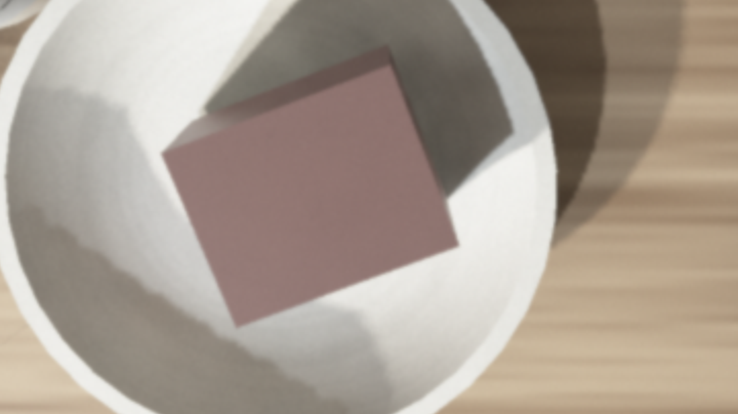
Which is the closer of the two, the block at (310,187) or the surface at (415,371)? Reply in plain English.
Looks like the block at (310,187).
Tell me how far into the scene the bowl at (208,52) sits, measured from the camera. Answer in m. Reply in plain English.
Close to 0.172 metres.
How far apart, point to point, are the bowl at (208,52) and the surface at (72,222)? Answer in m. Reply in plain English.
I get 0.035 metres.
